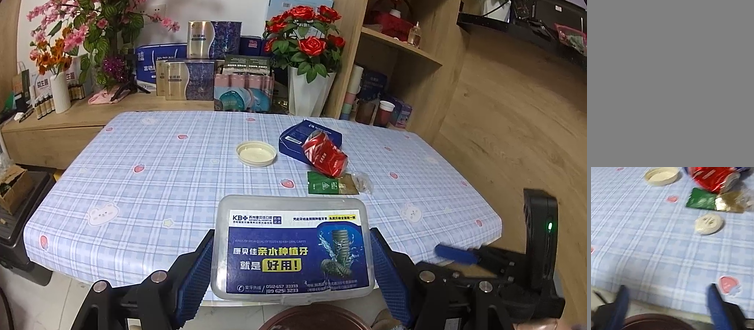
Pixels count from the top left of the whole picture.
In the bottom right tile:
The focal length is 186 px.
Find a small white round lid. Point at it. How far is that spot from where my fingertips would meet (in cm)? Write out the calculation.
Where the fingertips would meet: at (670, 294), depth ≈ 12.9 cm
Small white round lid: at (708, 224), depth ≈ 30.1 cm
Ahead = object depth − fingertip depth = 30.1 − 12.9 = 17.2 cm
Right of the fingertips ≈ 6.6 cm
Down from the fingertips ≈ -6.8 cm
Distance = √(ahead² + right² + down²) = √(17.2² + 6.6² + (-6.8)²) = 19.6 cm
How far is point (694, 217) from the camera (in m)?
0.341
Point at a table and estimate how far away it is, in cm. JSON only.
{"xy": [638, 237], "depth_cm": 33.3}
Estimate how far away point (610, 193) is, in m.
0.477
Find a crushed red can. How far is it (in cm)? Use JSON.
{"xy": [710, 170], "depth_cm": 36.4}
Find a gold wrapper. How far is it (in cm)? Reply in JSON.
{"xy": [730, 202], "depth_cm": 33.1}
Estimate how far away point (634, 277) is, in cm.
27.5
